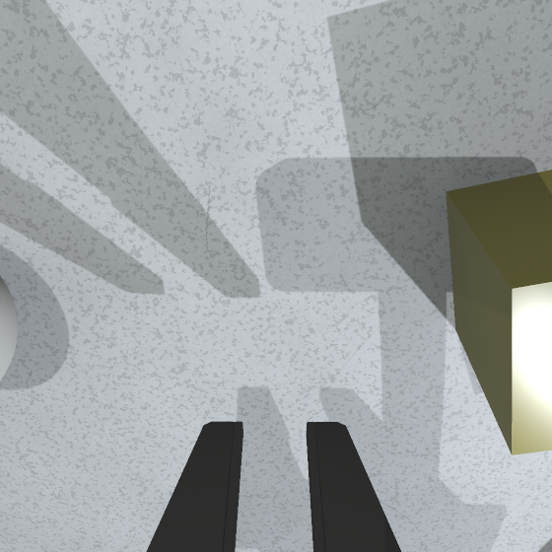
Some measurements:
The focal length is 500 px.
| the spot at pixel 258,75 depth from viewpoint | 102 mm |
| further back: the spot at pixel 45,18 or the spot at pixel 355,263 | the spot at pixel 355,263 |
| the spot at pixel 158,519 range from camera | 184 mm |
